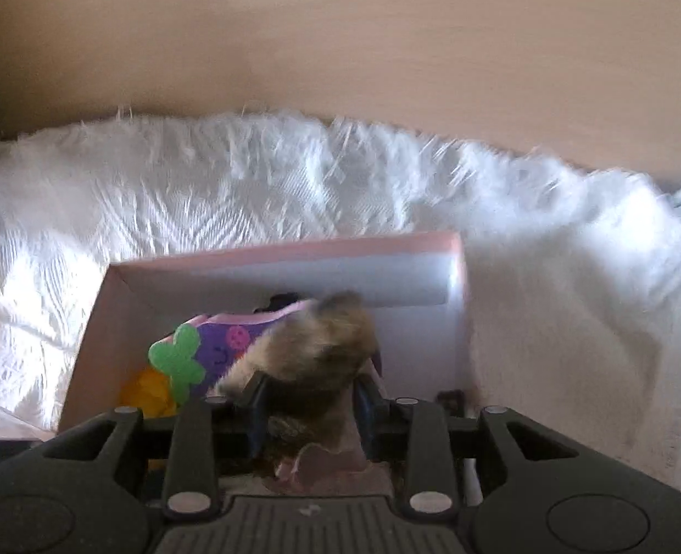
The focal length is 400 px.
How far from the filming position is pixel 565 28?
0.141m

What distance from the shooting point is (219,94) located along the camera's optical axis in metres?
0.229

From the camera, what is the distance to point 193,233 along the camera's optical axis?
0.758ft

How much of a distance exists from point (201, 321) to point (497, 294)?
159 millimetres

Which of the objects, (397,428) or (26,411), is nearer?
(397,428)

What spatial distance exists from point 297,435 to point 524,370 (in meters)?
0.126

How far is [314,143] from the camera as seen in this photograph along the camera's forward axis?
0.226 metres

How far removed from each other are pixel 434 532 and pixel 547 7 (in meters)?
0.193

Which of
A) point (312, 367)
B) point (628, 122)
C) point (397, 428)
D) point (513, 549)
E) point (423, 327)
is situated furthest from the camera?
point (423, 327)

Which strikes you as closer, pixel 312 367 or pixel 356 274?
pixel 312 367

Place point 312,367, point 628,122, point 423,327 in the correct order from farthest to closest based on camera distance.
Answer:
point 423,327, point 628,122, point 312,367

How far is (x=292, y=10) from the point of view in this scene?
0.573 ft

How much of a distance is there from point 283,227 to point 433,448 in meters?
0.176

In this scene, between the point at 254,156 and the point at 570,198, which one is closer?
the point at 570,198

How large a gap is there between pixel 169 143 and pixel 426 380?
0.209 meters

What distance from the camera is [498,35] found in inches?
6.19

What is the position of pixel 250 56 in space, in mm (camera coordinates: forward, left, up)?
(203, 48, 122)

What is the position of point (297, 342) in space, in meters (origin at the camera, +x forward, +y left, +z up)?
(0.130, 0.014, -0.021)

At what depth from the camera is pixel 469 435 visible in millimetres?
84

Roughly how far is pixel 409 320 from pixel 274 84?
0.510 feet

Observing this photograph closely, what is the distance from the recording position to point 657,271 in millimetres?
176

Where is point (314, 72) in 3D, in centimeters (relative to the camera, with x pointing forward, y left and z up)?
(20.4, 1.2, 11.0)

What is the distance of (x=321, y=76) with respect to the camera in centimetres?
20.5
